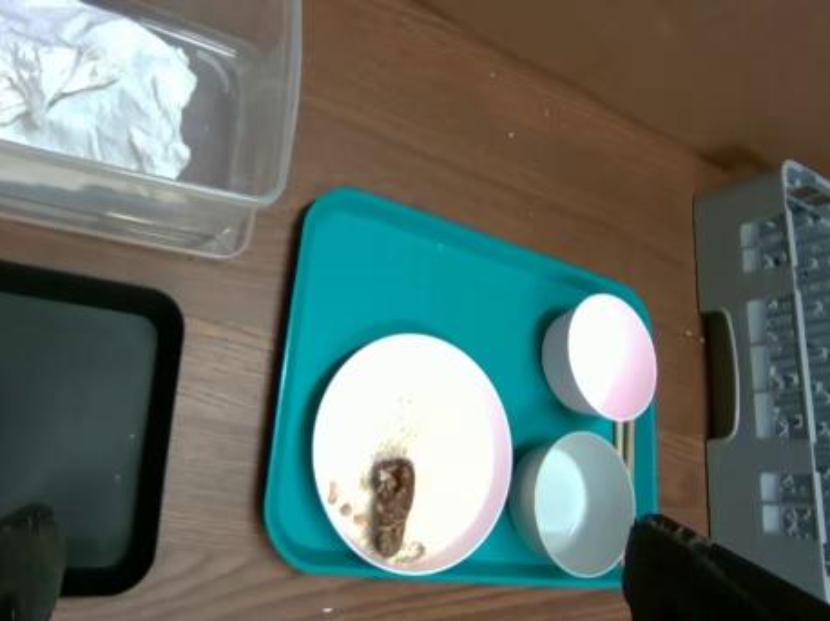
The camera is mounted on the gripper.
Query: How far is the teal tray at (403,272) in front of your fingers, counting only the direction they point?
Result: about 42 centimetres
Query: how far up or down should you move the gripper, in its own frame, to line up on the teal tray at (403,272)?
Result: down: 11 centimetres
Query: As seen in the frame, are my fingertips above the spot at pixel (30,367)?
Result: no
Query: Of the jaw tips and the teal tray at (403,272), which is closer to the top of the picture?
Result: the teal tray at (403,272)
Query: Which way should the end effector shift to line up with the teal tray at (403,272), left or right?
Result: right
